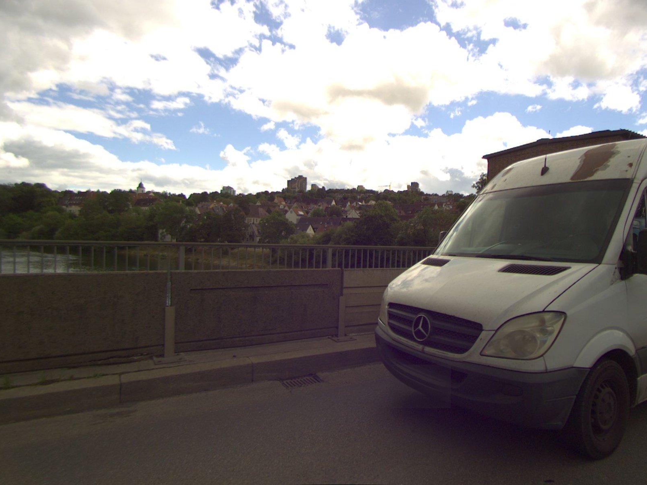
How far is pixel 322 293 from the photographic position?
5.14 metres

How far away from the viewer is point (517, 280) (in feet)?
11.1

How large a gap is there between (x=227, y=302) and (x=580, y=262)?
3.58 m

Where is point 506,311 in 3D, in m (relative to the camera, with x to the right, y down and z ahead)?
(1.59, 0.57, 3.38)

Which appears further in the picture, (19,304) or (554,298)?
(19,304)

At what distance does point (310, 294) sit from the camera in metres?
5.07

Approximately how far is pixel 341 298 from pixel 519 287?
2.46 m

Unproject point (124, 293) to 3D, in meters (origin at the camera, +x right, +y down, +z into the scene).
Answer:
(-1.98, 0.49, 4.08)

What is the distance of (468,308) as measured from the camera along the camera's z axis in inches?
140

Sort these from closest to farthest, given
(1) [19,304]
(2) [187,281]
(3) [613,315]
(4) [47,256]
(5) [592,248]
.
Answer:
(3) [613,315], (5) [592,248], (1) [19,304], (2) [187,281], (4) [47,256]

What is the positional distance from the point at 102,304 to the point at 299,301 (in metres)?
2.10

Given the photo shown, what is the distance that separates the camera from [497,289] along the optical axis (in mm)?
3376

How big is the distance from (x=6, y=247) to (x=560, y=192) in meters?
6.37

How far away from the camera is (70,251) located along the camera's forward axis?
16.6 ft

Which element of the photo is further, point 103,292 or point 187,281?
point 187,281

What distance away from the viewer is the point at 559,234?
4990 mm

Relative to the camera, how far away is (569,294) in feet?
9.79

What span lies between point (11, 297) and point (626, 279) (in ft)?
17.0

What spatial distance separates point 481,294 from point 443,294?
0.49m

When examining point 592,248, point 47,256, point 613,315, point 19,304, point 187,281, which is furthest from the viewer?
point 47,256

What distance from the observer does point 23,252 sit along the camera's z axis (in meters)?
5.02

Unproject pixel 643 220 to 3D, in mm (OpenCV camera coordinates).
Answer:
(3272, -213, 3908)
